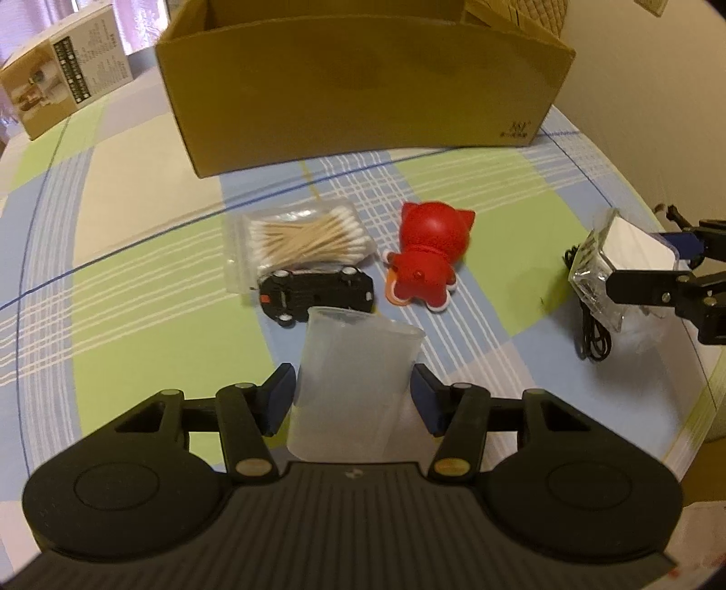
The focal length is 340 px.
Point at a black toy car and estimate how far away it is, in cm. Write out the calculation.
Position in the image: (288, 293)
Endpoints: (259, 299), (373, 293)
Apparent size = sqrt((373 - 259)^2 + (299 - 293)^2) = 114 px
Real size: about 6.5 cm
Depth = focal length * real size / apparent size = 340 * 6.5 / 114 = 19.4 cm
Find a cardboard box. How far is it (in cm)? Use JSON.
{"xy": [266, 81], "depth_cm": 18.7}
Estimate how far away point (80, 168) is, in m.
0.253
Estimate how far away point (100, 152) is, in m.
0.263
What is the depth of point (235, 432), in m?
0.072
